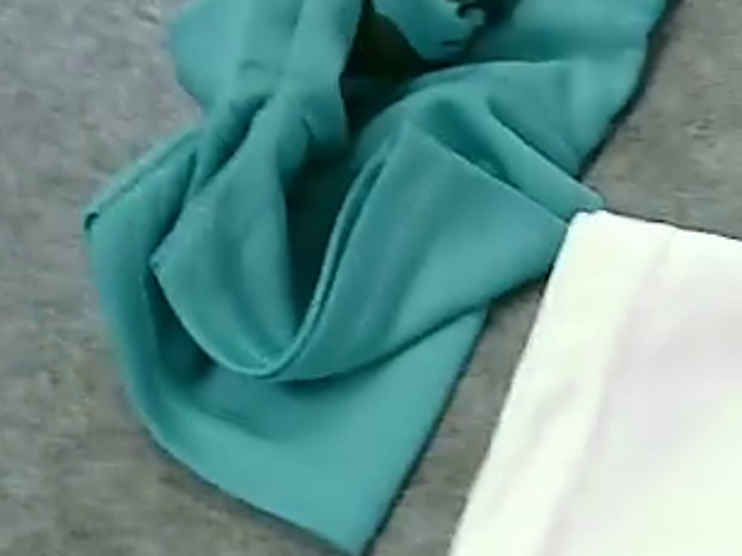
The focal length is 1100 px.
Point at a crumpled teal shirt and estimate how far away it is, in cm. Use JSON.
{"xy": [375, 201], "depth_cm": 24.5}
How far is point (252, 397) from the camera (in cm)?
25.8
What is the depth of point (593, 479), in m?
0.230
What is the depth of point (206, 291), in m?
0.246
